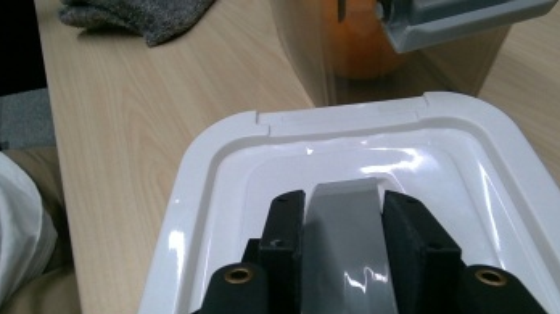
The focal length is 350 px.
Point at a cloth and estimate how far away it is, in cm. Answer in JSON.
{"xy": [158, 20], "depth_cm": 38.9}
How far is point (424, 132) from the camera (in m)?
0.184
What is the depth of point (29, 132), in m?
1.360
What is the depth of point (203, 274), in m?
0.132
